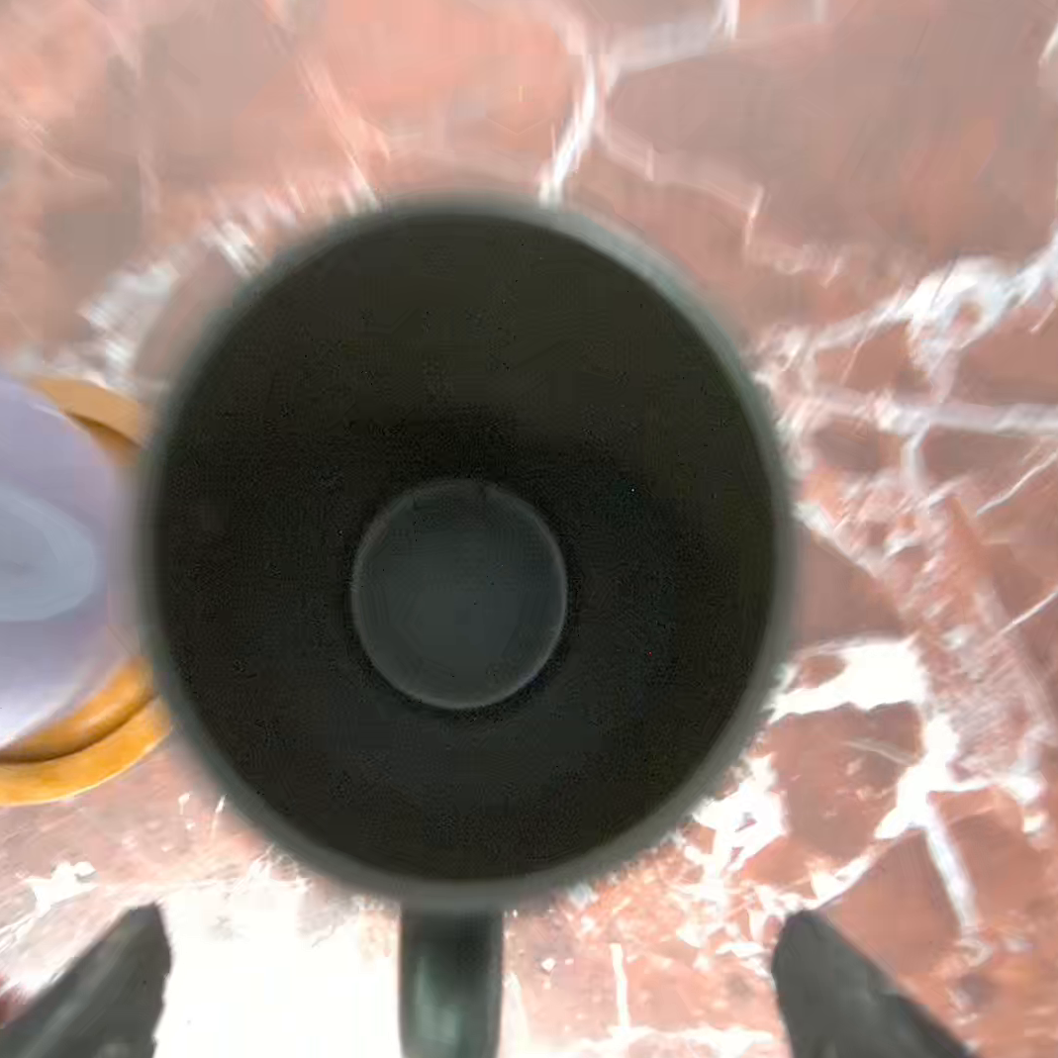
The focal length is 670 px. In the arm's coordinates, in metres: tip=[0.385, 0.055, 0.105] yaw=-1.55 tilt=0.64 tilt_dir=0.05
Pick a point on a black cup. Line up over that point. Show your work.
Black cup: at (462, 530)
Where the gripper would land: (459, 811)
Error right in the image ≈ 0.000 m
Error up in the image ≈ 0.072 m
Image right, in the arm's axes = (cos(yaw), sin(yaw)) = (cos(-1.55), sin(-1.55)) = (0.021, -1.000)
Image up, in the arm's axes = (-sin(yaw), cos(yaw)) = (1.000, 0.021)
Move = error right × image right + error up × image up = 0.000 × (0.021, -1.000) + 0.072 × (1.000, 0.021) = (0.072, 0.002) m
Goal = tip + move = (0.385, 0.055) + (0.072, 0.002) = (0.457, 0.057) m
Length of the move = √(0.072² + 0.002²) = 0.072 m
Lined up already (within 0.02 m)? 0.072 ≥ 0.02, so no
